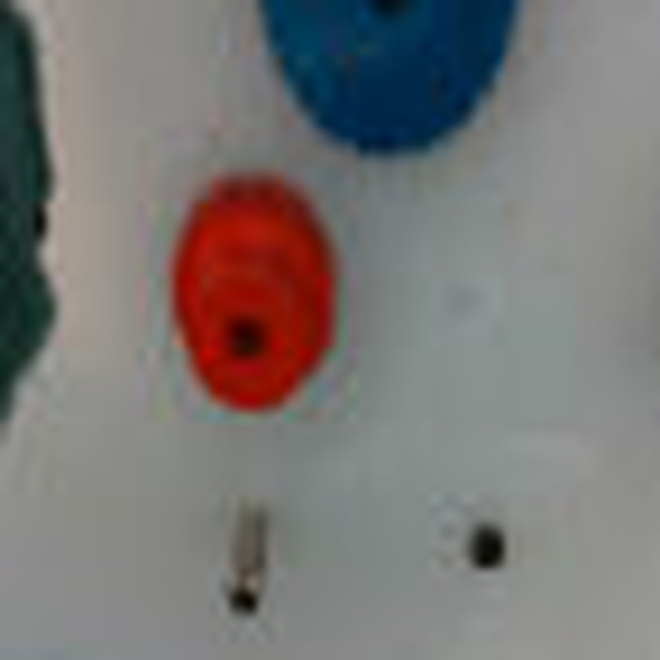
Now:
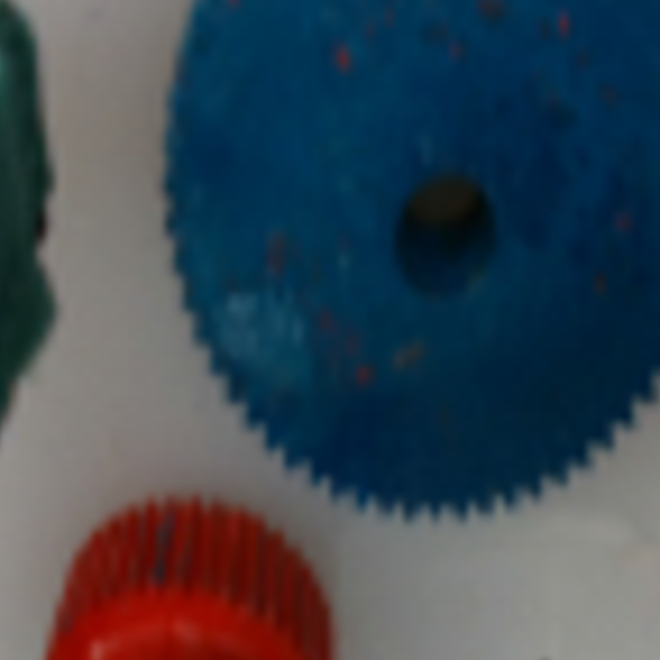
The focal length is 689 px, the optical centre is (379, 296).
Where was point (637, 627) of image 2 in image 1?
out of view
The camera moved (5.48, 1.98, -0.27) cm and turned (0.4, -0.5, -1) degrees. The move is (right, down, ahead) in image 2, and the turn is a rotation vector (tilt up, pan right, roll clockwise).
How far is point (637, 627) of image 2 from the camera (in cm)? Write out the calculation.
Same point in image 1: out of view, so can't triangulate
Estimated depth ≈ 34.4 cm
